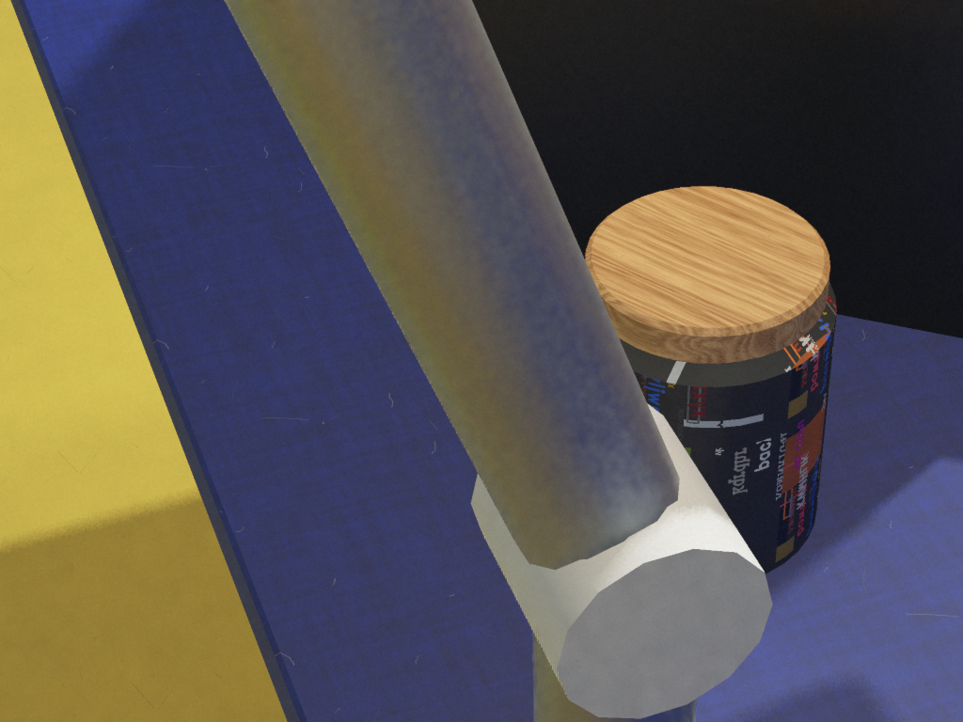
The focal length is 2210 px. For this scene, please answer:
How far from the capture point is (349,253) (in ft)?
3.037

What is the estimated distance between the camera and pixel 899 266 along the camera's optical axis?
862mm

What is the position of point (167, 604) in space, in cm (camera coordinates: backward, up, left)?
(-167.7, -18.5, 23.8)

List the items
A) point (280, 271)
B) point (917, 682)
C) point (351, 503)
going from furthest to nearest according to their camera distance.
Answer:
point (280, 271)
point (351, 503)
point (917, 682)

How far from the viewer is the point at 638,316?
2.311ft

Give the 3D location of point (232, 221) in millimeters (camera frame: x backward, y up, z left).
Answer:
(-945, 60, 106)

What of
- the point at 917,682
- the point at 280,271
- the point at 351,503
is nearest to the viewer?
the point at 917,682

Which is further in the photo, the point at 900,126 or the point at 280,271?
the point at 280,271

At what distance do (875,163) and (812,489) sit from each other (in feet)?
0.467

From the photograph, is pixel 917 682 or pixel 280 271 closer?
pixel 917 682

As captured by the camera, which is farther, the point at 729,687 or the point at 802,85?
the point at 802,85

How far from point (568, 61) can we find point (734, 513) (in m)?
0.207

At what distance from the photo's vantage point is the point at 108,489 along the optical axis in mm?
1777

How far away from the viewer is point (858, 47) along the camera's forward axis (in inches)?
31.76

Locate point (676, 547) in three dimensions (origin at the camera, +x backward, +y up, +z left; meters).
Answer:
(-0.532, -0.045, -0.047)

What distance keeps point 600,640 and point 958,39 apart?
341mm

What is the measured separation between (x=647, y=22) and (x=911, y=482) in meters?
0.198

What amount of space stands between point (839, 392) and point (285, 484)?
0.215m

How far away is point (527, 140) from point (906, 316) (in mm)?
438

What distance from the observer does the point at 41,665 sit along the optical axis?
1634 millimetres

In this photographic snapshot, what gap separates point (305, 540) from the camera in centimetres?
79.6

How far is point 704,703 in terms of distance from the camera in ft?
2.405

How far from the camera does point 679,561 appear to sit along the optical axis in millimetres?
533
